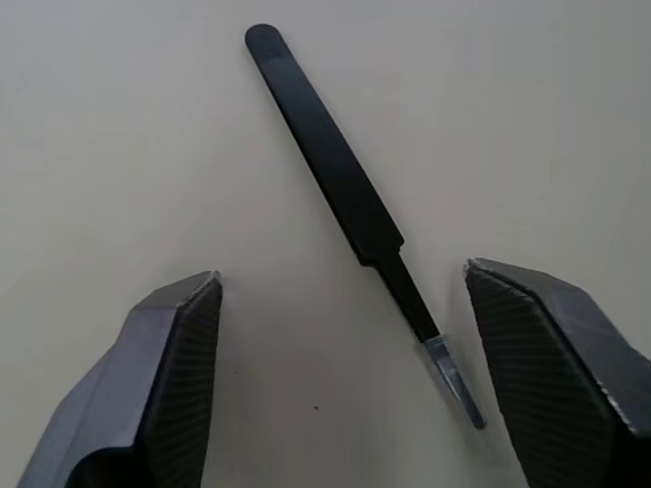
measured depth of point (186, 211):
0.109 metres
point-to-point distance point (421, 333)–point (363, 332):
0.011 metres
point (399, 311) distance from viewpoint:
0.103 metres
